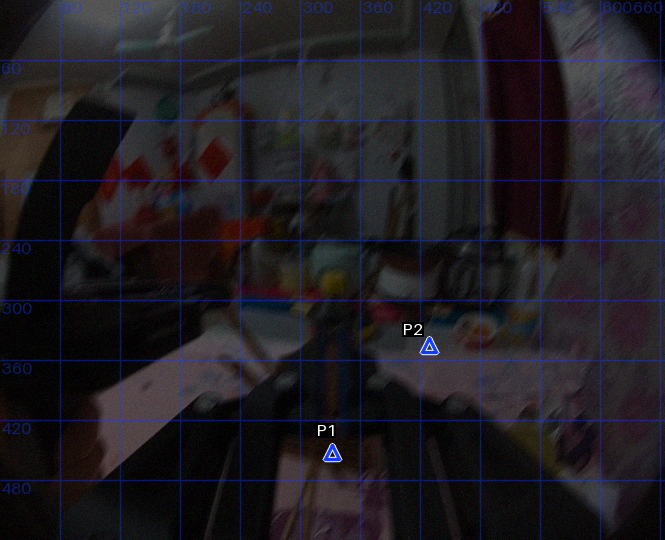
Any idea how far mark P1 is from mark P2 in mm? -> 431 millimetres.
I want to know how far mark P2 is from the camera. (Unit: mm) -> 627 millimetres.
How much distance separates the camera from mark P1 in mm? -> 285 millimetres.
